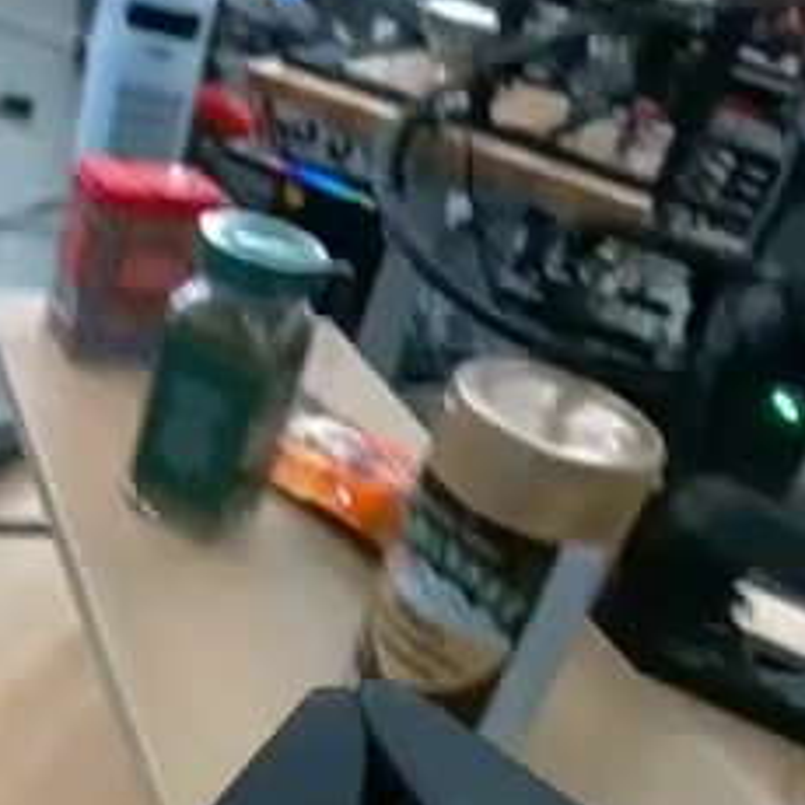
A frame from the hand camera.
Hey, how wide's the spices at 232,365? 5.0 cm.
Please tell me how long the spices at 232,365 is. 11.6 cm.
Report the depth value at the spices at 232,365. 38.4 cm.
